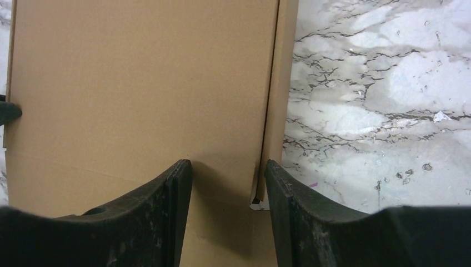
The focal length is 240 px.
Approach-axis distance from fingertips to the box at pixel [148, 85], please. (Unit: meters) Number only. 0.056
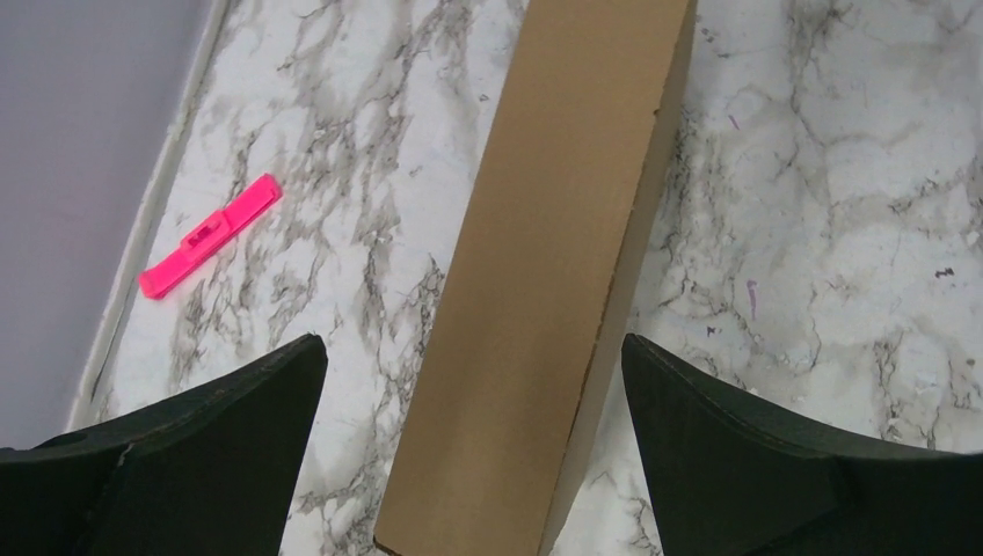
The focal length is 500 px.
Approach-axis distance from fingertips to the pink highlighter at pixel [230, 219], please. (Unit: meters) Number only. 0.249
